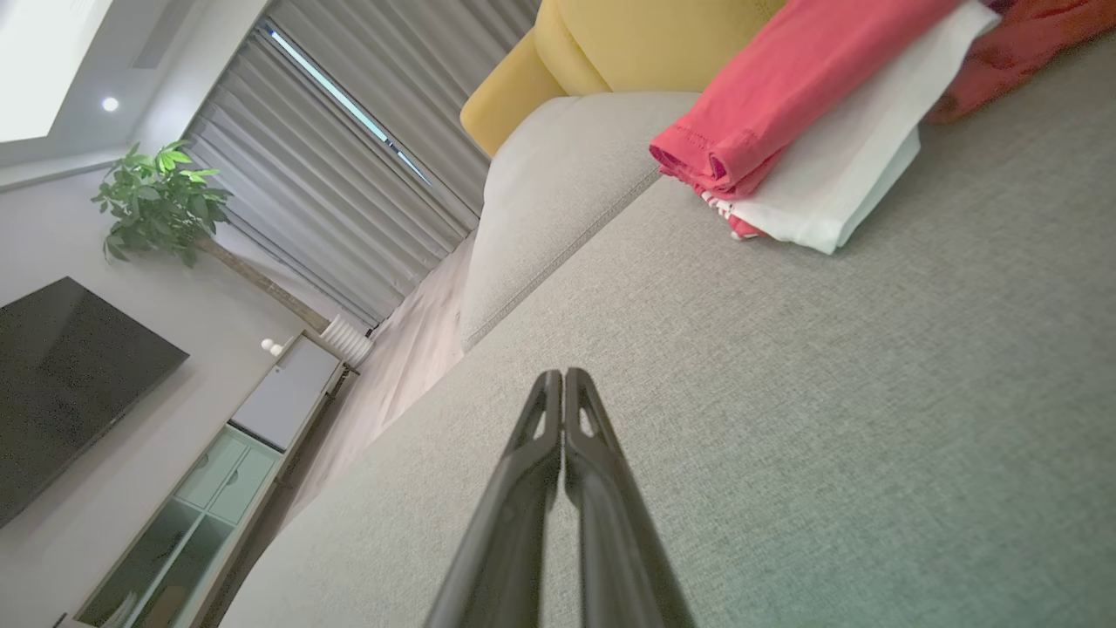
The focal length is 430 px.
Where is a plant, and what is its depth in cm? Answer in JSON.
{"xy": [160, 199], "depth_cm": 253.2}
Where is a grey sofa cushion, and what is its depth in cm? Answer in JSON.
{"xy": [575, 167], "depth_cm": 72.3}
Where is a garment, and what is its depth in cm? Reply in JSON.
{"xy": [831, 40], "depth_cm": 19.3}
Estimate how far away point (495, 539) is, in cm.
6.3
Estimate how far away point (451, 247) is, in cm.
376.0
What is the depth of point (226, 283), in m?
3.07
